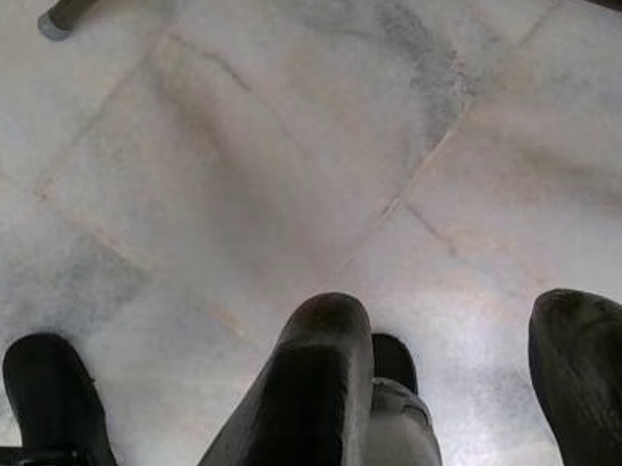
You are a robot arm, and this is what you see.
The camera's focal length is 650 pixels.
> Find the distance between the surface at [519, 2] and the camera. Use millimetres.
642 millimetres
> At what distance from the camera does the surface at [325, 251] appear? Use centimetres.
63.2 centimetres
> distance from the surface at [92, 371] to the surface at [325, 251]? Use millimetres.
249 millimetres
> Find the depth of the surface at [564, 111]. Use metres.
0.628 metres
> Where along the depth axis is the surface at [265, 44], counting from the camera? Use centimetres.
66.1 centimetres
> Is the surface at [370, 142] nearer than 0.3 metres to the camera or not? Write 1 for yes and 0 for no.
0
